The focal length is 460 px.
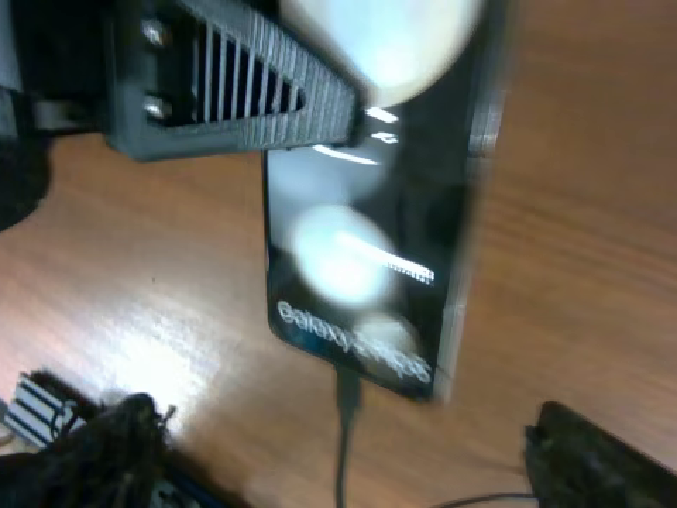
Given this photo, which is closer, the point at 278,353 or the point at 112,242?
the point at 278,353

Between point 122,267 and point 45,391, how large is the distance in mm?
168

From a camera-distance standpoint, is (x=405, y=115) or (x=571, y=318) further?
(x=571, y=318)

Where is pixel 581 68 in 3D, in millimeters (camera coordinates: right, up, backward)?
(194, 148, -357)

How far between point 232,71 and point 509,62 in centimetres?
32.3

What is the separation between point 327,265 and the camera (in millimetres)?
144

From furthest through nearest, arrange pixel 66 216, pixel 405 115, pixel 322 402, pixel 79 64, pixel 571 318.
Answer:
pixel 66 216, pixel 322 402, pixel 571 318, pixel 79 64, pixel 405 115

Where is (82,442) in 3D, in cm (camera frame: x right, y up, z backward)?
(-3.9, -2.9, -7.1)

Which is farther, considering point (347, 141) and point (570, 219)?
point (570, 219)

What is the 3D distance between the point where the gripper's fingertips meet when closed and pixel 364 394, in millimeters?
318

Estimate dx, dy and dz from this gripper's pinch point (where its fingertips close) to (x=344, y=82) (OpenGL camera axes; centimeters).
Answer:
(0.0, 8.0, -2.5)

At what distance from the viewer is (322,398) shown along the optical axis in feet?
1.361

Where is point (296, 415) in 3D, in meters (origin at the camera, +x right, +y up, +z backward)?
(-0.038, -0.149, -0.423)

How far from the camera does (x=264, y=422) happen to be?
43.6 cm

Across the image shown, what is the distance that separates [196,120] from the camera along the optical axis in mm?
143

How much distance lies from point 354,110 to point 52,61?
0.311 ft

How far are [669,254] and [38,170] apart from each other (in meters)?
0.392

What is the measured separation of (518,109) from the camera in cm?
37.4

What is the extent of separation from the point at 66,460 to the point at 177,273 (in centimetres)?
45.3

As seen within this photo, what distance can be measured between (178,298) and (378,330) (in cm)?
39.8

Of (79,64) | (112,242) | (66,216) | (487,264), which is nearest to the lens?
(79,64)

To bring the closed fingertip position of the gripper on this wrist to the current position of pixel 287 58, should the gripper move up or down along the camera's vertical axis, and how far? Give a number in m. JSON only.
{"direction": "up", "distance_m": 0.087}

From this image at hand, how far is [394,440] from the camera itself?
0.385 m

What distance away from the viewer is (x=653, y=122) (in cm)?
33.3

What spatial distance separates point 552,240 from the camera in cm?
35.2

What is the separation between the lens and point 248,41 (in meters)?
0.126

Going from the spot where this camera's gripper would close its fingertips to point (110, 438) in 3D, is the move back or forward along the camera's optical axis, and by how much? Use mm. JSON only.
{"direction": "back", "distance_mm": 20}
